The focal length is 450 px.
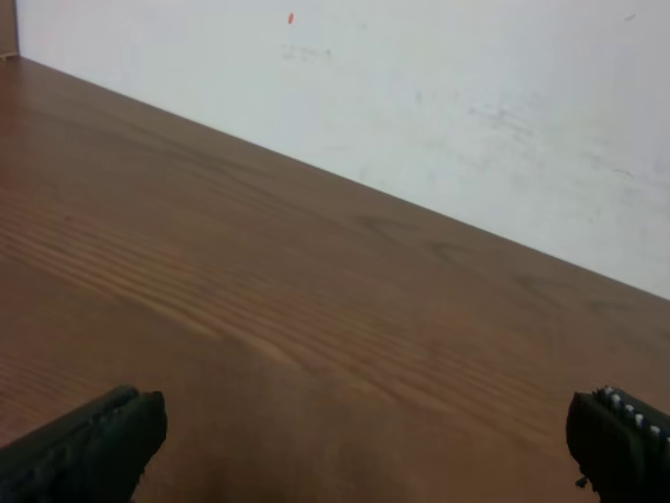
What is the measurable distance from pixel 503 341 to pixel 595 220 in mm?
276

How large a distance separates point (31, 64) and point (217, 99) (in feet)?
0.838

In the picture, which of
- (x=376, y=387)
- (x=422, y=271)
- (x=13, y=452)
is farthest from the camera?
(x=422, y=271)

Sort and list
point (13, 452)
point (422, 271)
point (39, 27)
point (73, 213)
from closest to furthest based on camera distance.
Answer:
point (13, 452)
point (73, 213)
point (422, 271)
point (39, 27)

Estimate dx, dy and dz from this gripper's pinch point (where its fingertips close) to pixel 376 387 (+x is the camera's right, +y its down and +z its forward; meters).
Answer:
(0.024, 0.066, 0.235)

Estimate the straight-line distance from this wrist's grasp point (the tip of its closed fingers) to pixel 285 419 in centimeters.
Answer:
21.0

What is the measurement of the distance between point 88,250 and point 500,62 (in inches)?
18.38

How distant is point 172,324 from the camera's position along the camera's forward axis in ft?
1.074

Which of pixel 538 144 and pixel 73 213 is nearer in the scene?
pixel 73 213

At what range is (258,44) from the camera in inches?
22.32

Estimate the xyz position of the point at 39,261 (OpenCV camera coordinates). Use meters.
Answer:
(-0.213, 0.008, 0.343)

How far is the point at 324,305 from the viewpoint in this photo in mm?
391

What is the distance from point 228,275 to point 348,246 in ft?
0.464

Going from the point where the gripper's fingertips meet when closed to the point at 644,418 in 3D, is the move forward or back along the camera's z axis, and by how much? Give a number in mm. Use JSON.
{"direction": "back", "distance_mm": 23}

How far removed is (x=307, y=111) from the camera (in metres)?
0.593

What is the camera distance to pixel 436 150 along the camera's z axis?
1.902 ft

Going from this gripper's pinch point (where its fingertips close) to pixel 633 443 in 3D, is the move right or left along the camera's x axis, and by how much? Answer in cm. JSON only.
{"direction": "right", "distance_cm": 4.2}

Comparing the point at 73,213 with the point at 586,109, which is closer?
the point at 73,213

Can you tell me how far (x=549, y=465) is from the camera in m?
0.310

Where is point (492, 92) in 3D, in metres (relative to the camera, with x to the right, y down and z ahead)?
(0.189, -0.191, 0.532)

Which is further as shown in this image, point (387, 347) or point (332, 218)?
point (332, 218)

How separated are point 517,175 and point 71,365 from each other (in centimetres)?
51.6

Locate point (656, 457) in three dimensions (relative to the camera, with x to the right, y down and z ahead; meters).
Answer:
(0.049, 0.031, 0.065)

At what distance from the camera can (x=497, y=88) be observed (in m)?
0.528

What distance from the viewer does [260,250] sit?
16.92 inches

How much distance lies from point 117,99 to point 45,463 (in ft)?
2.138

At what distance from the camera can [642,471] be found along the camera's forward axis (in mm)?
67
